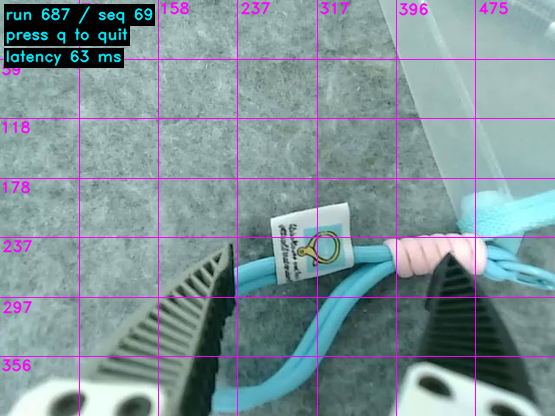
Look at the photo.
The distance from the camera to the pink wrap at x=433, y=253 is 133mm.
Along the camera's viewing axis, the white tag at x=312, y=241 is 134mm out.
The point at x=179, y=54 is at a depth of 171mm.
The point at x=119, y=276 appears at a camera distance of 149mm.
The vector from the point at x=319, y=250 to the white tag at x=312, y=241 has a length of 4mm.
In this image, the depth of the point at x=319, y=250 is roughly 134mm.
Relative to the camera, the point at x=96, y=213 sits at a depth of 155mm.
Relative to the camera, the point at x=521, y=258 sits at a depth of 148mm.
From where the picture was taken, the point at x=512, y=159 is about 158mm away.
